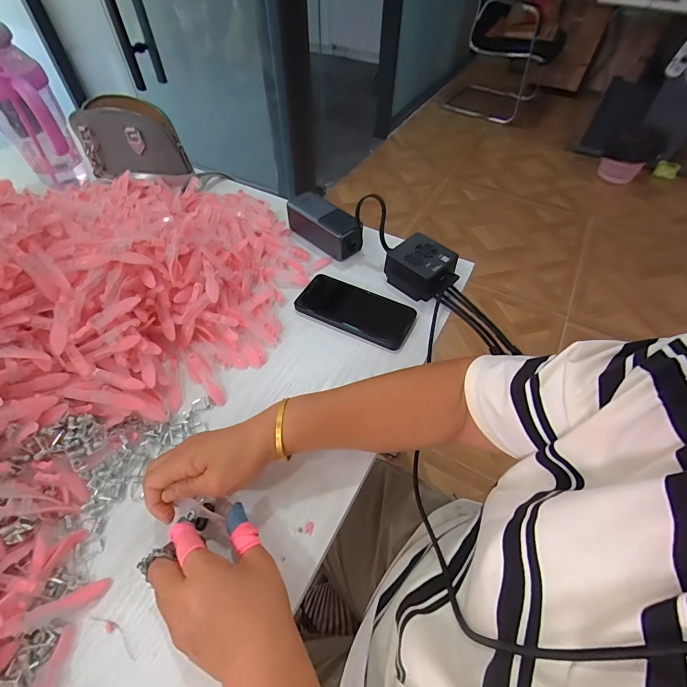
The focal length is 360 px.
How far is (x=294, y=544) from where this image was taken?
0.333 metres

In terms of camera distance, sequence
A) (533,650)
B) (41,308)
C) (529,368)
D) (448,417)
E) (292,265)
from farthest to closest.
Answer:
(292,265), (41,308), (448,417), (529,368), (533,650)

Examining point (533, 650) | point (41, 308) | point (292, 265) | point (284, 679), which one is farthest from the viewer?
point (292, 265)

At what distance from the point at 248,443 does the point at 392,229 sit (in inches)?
83.89

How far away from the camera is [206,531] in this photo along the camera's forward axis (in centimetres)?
33.8

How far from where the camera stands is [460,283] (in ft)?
1.807

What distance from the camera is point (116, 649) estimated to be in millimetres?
288

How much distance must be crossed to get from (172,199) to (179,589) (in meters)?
0.554

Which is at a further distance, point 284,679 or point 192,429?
point 192,429

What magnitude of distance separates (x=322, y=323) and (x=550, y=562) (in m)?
0.352

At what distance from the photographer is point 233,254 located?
523mm

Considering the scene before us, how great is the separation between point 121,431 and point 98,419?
0.109 ft

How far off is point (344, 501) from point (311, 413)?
9.6 centimetres

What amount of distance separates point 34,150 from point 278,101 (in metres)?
1.084

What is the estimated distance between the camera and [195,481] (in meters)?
0.317

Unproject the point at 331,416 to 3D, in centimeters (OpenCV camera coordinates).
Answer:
(-1.1, 6.8, 33.7)

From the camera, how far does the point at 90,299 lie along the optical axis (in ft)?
1.322

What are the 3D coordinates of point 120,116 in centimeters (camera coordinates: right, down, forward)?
(-35.8, -36.3, 58.2)

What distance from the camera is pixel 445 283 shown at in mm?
523

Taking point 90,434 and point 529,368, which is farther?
point 90,434

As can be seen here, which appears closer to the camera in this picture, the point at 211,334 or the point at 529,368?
the point at 529,368

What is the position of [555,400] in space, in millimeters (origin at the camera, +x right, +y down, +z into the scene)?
(157, 42, 269)

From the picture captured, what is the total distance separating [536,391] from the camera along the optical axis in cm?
28.1
